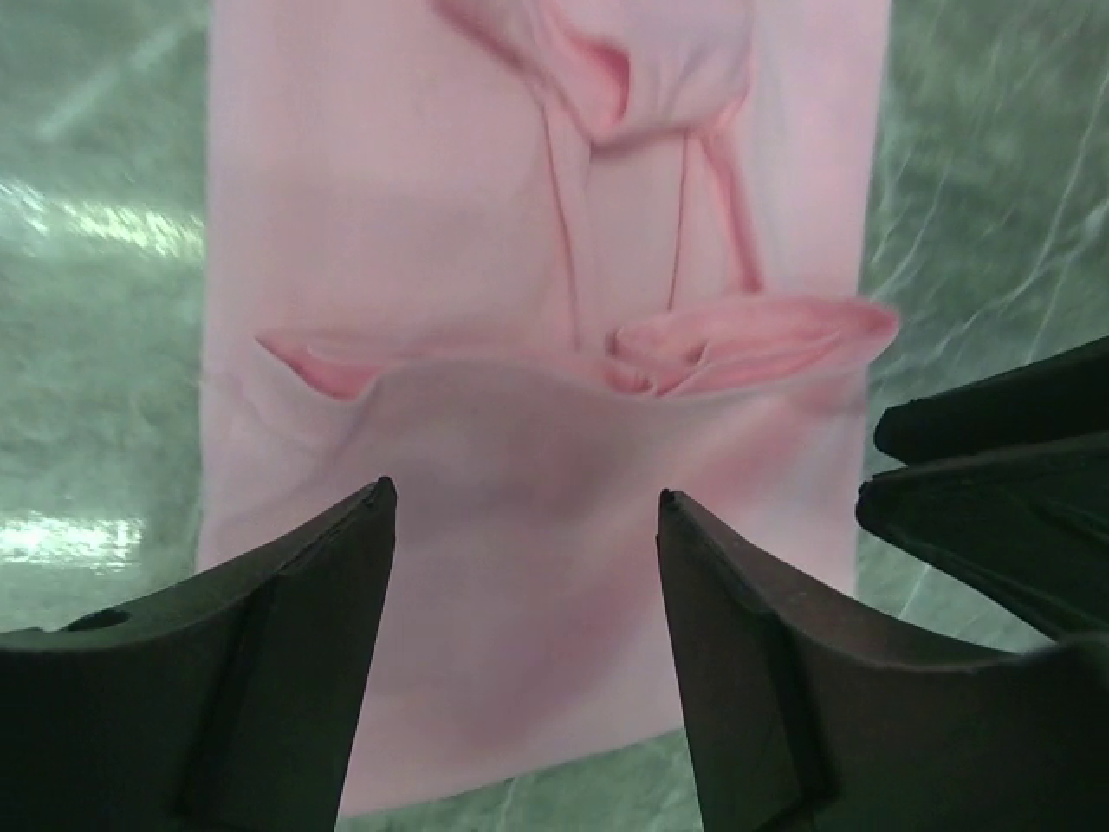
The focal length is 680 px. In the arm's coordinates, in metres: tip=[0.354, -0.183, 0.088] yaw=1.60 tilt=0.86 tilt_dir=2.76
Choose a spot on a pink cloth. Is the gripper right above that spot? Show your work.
Pink cloth: at (532, 247)
Going straight down, the gripper lands at: (434, 450)
Error right in the image ≈ 0.032 m
Error up in the image ≈ 0.065 m
Image right, in the arm's axes = (cos(yaw), sin(yaw)) = (cos(1.60), sin(1.60)) = (-0.029, 1.000)
Image up, in the arm's axes = (-sin(yaw), cos(yaw)) = (-1.000, -0.029)
Move = error right × image right + error up × image up = 0.032 × (-0.029, 1.000) + 0.065 × (-1.000, -0.029) = (-0.066, 0.030) m
Target = tip + move = (0.354, -0.183) + (-0.066, 0.030) = (0.288, -0.153) m
Distance to move = √((-0.066)² + 0.030²) = 0.072 m
Lined up (within 0.02 m)? 0.072 ≥ 0.02, so no
